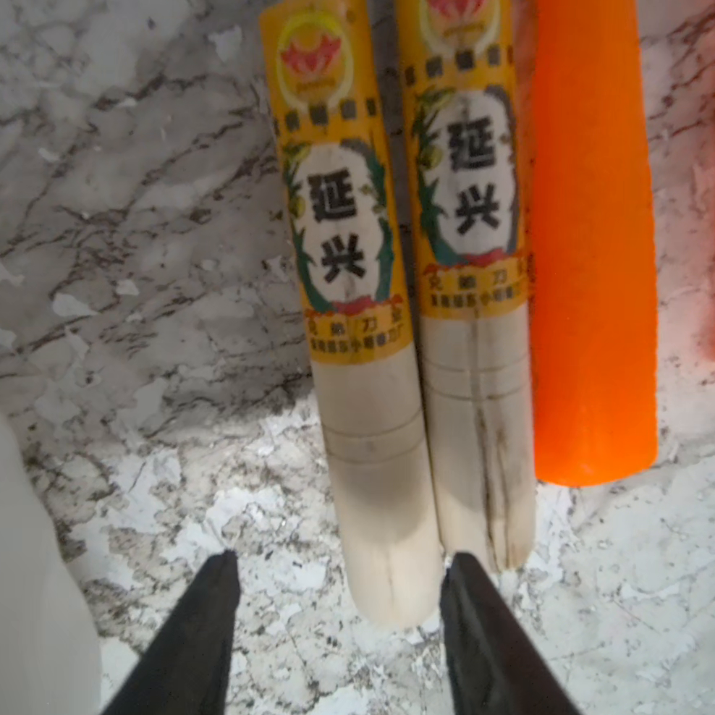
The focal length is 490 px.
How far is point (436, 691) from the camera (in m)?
0.063
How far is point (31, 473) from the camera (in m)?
0.126
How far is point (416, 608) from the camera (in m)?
0.075
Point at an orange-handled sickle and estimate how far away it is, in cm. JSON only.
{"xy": [591, 174], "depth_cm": 10.4}
